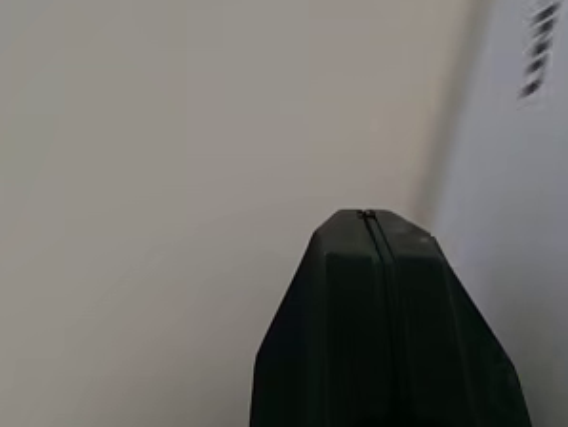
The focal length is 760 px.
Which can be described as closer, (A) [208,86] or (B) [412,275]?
(B) [412,275]

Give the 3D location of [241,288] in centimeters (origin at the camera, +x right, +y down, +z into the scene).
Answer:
(-1.0, 1.8, 18.6)

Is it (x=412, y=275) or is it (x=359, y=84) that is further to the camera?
(x=359, y=84)

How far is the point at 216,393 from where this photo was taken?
0.18m

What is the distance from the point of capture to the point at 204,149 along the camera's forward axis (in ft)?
0.68

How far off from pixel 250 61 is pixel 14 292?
0.09m

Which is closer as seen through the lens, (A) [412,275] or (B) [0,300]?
(A) [412,275]

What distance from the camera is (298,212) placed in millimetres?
190

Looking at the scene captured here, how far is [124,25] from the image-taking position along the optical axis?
234 millimetres

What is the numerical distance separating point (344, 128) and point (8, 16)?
12.5 cm

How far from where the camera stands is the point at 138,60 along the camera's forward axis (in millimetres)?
227

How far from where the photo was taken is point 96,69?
229mm

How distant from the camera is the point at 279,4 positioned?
221 mm

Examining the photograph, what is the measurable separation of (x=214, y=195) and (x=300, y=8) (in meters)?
0.06

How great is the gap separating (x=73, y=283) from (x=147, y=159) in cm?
3.9

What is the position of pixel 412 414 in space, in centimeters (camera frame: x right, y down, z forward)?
(1.3, 2.0, 7.5)

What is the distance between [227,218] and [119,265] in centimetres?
3.1

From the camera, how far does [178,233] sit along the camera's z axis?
198mm

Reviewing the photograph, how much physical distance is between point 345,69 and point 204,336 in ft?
0.27

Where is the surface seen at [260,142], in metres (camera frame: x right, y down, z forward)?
(-0.006, -0.019, 0.202)

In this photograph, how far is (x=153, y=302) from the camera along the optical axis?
0.629 feet
